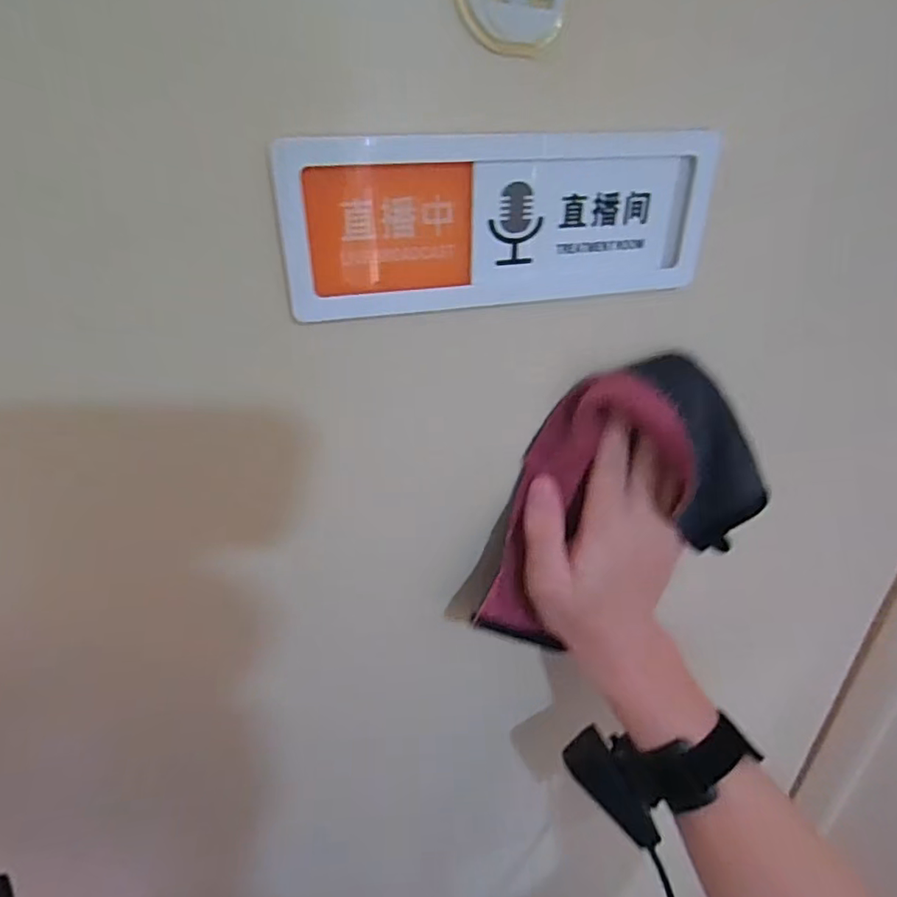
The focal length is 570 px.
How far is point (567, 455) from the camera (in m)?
0.305
